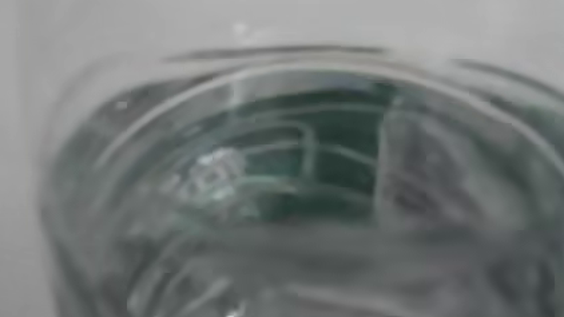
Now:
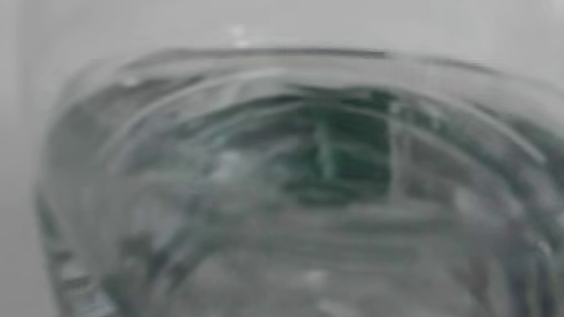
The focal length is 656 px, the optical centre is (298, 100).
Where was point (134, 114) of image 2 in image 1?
[131, 118]
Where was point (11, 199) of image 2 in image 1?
[10, 206]
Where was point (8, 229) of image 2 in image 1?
[8, 235]
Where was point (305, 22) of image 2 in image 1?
[301, 22]
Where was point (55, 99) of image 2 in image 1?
[52, 105]
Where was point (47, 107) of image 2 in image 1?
[45, 114]
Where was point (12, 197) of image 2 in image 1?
[11, 203]
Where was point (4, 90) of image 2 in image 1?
[2, 97]
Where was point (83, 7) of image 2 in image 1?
[79, 13]
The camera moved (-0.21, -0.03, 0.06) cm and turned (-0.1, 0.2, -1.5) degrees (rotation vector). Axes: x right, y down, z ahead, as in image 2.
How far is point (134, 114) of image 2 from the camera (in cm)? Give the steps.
Same point in image 1: (131, 118)
Lens distortion: small
Without the rotation = (131, 118) rotated by (0.1, -0.2, 1.5) degrees = (128, 112)
Disparity in x = 128 - 134 = -6 px, too small to triangulate
Depth ≈ 23.1 cm
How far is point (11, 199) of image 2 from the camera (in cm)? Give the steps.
Same point in image 1: (10, 206)
Lens distortion: small
Without the rotation = (10, 206) rotated by (0.1, -0.2, 1.5) degrees = (5, 197)
Disparity in x = 5 - 11 = -6 px, too small to triangulate
Depth ≈ 19.5 cm
